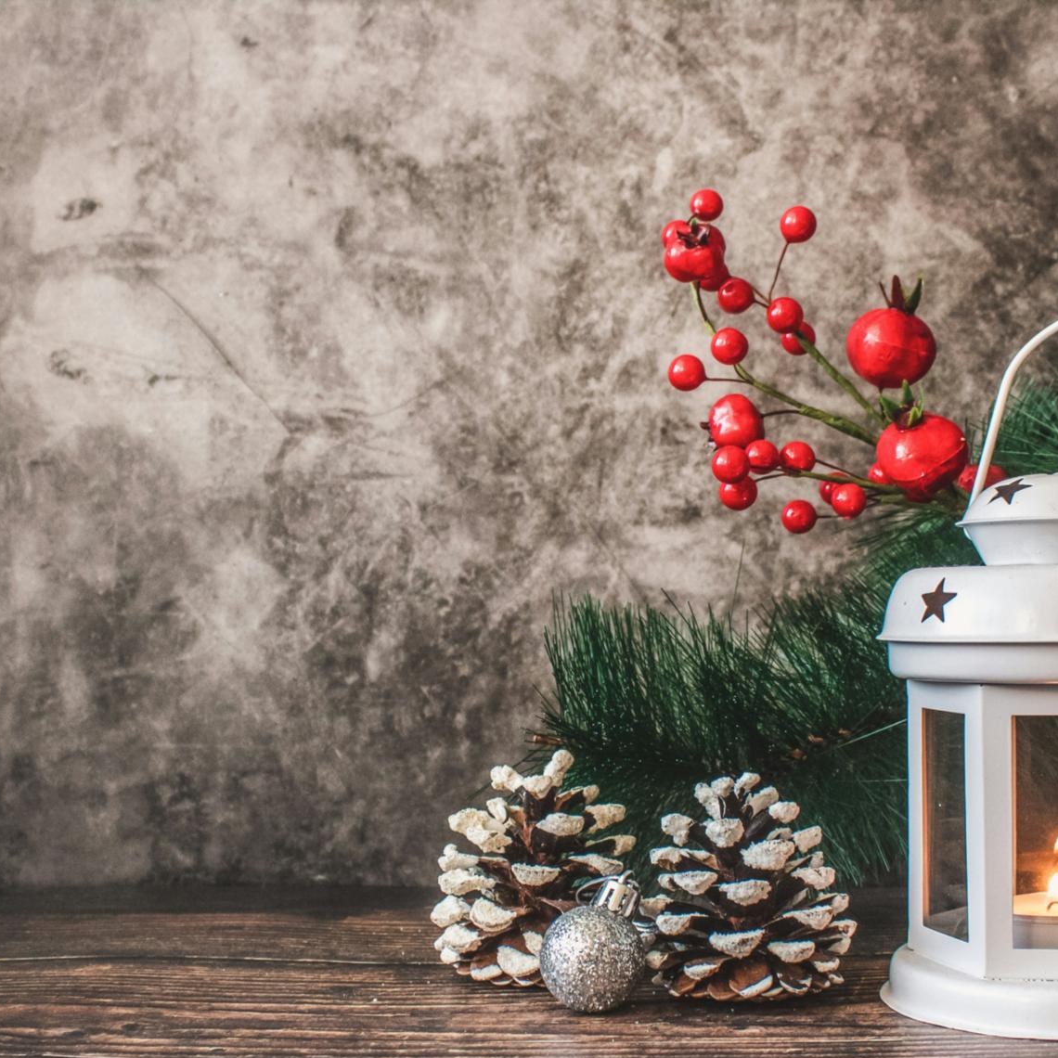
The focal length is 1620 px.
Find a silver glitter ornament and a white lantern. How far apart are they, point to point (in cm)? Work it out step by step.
Silver glitter ornament: pixel (597, 951), depth ≈ 45.5 cm
White lantern: pixel (1056, 761), depth ≈ 44.1 cm
Gap across the image ≈ 13.6 cm
Depth gap = 45.5 - 44.1 = 1.4 cm
Straight-line distance = √(gap across the image² + depth gap²) = √(13.6² + 1.4²) = 13.7 cm
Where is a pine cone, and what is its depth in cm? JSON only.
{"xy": [521, 870], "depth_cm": 48.8}
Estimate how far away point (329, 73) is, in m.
0.64
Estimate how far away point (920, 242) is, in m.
0.63
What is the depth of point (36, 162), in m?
0.65
